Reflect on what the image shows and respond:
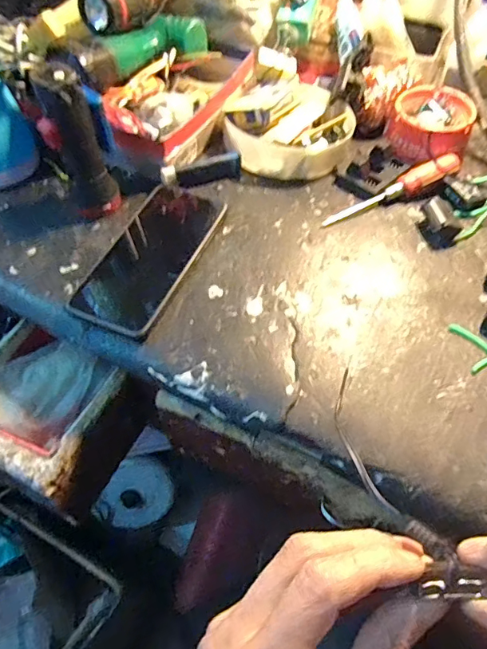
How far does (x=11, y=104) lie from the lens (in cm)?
44.3

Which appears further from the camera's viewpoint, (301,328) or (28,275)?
(28,275)

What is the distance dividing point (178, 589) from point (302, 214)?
65.5cm

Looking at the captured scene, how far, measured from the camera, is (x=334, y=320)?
14.93 inches

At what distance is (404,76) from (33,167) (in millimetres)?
398

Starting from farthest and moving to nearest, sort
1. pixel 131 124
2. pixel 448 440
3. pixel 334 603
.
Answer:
pixel 131 124, pixel 448 440, pixel 334 603

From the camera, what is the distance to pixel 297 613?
17.9 cm

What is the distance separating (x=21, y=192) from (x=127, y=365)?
0.765 feet

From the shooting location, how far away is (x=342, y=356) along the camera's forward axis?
1.182ft

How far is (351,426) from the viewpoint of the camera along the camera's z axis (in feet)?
1.083

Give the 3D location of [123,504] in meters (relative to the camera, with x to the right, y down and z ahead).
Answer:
(-0.212, 0.317, 0.824)

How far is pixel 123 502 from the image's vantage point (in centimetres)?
82.5

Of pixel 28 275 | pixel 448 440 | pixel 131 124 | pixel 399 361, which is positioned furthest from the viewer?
pixel 131 124

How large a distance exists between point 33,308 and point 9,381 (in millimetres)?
82

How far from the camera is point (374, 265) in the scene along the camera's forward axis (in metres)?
0.409

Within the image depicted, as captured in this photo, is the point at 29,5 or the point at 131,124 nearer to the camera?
the point at 131,124

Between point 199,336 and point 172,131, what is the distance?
213 millimetres

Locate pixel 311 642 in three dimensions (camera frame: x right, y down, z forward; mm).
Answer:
(26, 122, 179)

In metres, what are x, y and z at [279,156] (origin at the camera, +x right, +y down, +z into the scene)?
(0.036, -0.165, 0.460)

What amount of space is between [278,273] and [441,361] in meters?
0.150

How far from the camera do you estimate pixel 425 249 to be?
422 mm

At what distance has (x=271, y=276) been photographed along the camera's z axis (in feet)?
1.320
